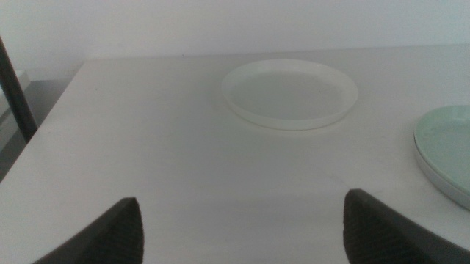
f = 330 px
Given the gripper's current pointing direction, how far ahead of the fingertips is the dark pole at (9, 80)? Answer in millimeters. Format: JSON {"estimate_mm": 271}
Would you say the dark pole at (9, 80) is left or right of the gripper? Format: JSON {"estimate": "left"}
